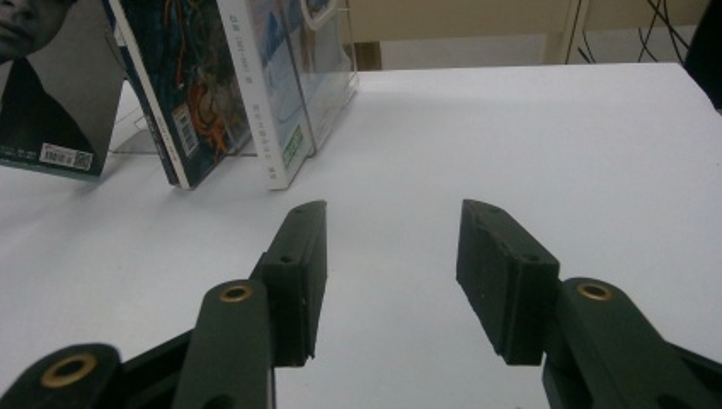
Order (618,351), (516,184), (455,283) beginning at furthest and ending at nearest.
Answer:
(516,184), (455,283), (618,351)

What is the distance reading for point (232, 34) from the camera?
0.214 m

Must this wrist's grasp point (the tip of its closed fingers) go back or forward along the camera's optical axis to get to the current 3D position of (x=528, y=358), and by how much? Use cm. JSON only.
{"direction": "back", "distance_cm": 3.6}

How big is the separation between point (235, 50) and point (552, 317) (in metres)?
0.218

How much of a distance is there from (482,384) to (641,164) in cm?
20.5

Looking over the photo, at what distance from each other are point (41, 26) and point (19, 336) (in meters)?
0.205

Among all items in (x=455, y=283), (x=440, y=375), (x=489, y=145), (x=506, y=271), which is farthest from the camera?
(x=489, y=145)

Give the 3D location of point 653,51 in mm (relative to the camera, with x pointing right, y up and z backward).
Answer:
(1230, 645, -1548)

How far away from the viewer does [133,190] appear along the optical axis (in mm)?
323

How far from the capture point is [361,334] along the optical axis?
0.621 feet

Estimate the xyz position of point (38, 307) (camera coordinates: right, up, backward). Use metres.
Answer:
(-0.202, -0.064, -0.230)

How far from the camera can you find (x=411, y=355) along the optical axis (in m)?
0.178

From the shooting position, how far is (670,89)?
330mm

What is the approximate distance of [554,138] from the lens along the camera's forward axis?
297mm

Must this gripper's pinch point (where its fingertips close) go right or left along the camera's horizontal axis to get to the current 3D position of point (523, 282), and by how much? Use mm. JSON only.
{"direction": "right", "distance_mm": 23}

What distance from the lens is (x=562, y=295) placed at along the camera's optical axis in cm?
6.9

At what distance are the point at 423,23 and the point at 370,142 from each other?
1360 mm

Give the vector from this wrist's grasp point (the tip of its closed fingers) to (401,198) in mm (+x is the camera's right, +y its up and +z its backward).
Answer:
(20, 11, -154)

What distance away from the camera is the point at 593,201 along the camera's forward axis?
239 millimetres

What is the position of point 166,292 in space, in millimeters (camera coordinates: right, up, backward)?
(-120, -54, -228)

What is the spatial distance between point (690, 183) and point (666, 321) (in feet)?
0.393

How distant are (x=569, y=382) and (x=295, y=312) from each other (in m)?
0.053

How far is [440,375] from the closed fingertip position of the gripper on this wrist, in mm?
95

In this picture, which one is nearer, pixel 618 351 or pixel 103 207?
pixel 618 351

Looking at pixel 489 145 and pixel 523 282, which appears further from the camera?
pixel 489 145

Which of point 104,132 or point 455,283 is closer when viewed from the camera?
point 455,283

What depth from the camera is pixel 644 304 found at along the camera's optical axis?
0.182 metres
